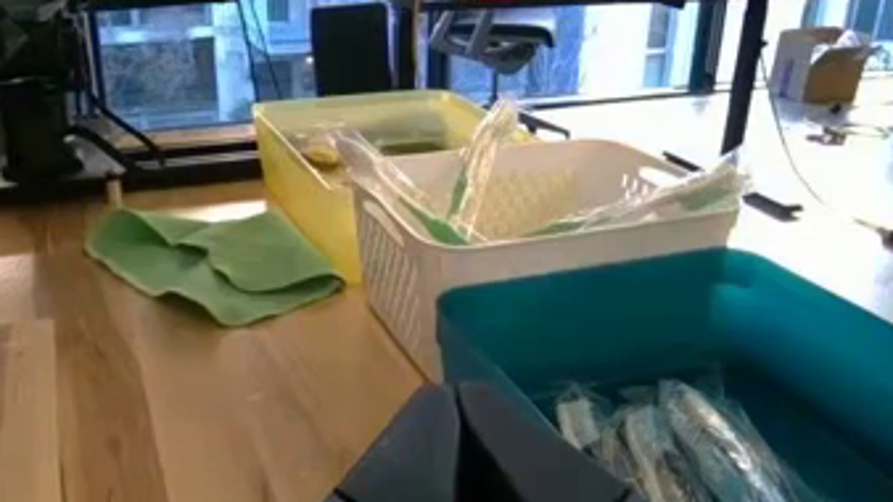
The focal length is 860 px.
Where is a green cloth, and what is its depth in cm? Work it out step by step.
Location: (247, 268)
Edges: (109, 266), (331, 270)
Size in pixels = √((331 - 109)² + (270 - 266)²) = 222 px
Physical size ≈ 15.3 cm
Distance from the camera = focal length × physical size / size in pixels = 860 × 15.3 / 222 = 59.3 cm
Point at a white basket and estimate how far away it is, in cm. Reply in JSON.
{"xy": [564, 175], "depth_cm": 57.6}
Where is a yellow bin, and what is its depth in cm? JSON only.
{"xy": [424, 120], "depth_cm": 81.3}
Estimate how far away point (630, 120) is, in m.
3.98
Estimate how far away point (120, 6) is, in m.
1.17
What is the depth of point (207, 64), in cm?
363.5
